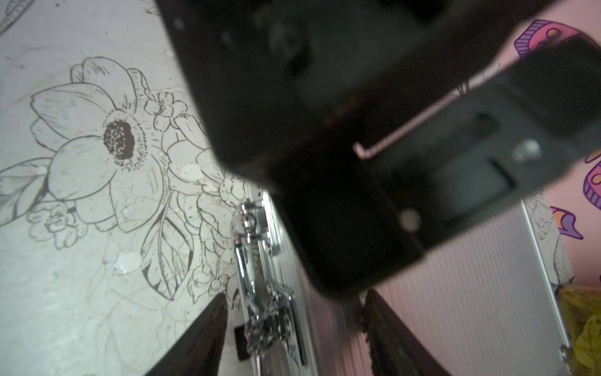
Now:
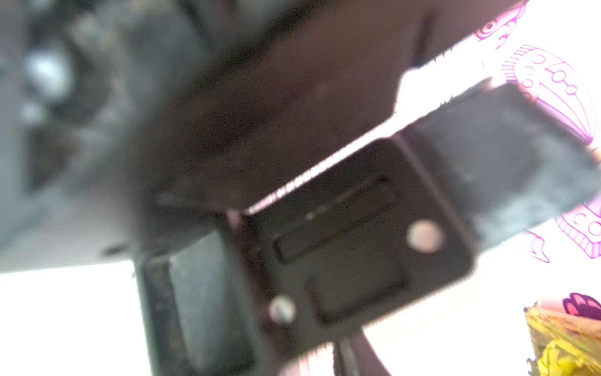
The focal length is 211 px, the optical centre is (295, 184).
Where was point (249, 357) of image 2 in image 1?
moved
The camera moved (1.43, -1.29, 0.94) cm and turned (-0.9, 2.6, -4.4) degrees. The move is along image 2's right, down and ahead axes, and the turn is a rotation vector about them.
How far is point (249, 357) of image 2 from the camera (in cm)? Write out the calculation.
In image 1: it moved, so can't triangulate
Estimated depth ≈ 3.5 cm
